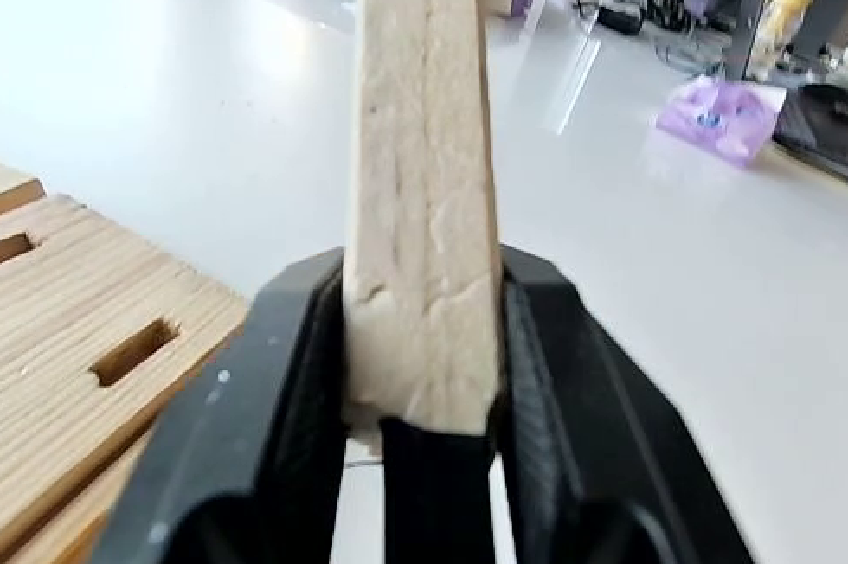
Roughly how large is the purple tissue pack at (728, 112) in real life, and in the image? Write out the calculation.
Real span ≈ 12.2 cm
Edge pixels: (677, 88), (772, 133)
Apparent span = √((772 − 677)² + (133 − 88)²) = 105 px
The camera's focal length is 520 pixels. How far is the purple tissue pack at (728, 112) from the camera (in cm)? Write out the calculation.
Depth = focal length × real span / apparent span = 520 × 12.2 / 105 = 60.4 cm
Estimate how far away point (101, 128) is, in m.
0.369
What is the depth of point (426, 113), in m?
0.092
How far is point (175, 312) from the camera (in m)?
0.230
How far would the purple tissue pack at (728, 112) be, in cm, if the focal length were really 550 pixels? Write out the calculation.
Depth = focal length × real span / apparent span = 550 × 12.2 / 105 = 63.9 cm
